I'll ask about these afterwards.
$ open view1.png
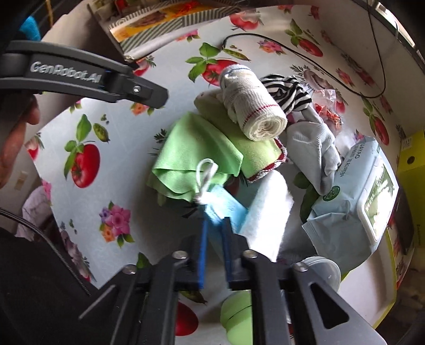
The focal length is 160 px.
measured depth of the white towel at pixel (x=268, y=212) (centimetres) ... 12.8
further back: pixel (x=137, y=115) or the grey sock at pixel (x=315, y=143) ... pixel (x=137, y=115)
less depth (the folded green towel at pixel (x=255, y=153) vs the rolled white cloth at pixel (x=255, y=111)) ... rolled white cloth
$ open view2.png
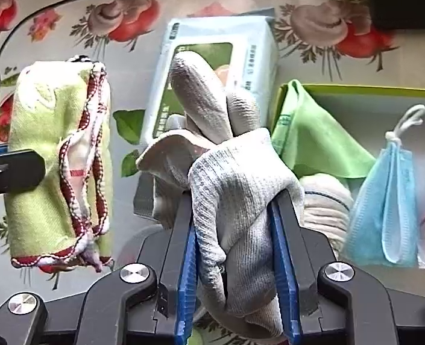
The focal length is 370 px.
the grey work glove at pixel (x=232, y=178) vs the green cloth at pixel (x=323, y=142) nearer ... grey work glove
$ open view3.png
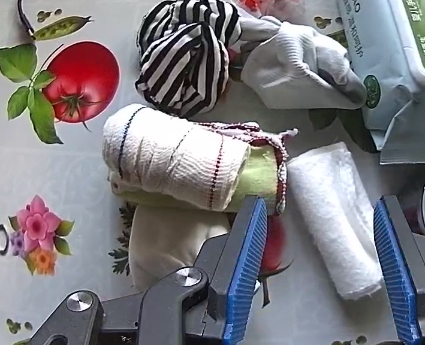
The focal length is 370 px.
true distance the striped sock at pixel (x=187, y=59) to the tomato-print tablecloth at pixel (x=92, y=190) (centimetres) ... 11.8
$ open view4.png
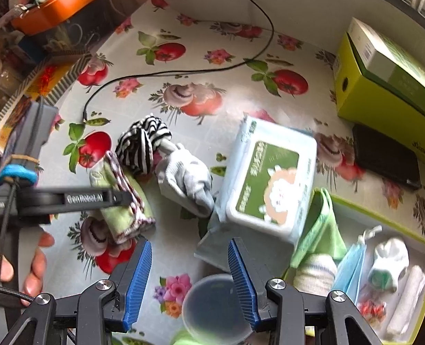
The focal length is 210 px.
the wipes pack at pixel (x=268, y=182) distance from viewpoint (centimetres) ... 19.5
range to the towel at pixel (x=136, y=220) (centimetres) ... 22.3
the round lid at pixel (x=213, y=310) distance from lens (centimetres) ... 16.2
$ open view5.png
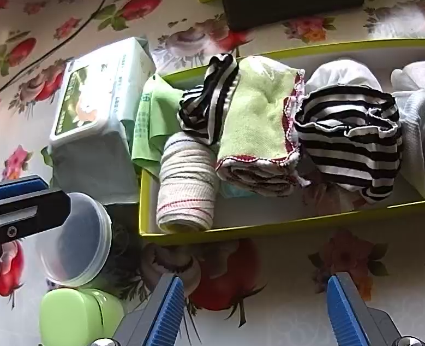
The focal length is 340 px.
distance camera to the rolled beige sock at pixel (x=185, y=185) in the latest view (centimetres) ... 23.6
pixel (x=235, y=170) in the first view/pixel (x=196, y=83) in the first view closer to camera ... pixel (x=235, y=170) in the first view
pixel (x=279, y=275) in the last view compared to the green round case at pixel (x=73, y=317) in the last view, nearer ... green round case at pixel (x=73, y=317) in the last view
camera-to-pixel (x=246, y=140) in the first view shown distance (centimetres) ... 14.2
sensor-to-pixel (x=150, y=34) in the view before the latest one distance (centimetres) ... 39.4
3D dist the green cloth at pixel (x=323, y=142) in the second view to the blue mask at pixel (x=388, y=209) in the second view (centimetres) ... 6.5
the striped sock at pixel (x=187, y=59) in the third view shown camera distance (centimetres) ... 22.2
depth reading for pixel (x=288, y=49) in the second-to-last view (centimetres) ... 38.0
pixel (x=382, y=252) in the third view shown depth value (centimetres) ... 10.2
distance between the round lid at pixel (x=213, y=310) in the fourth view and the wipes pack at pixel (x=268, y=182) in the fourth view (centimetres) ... 12.8
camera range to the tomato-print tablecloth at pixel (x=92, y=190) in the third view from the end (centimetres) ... 26.2
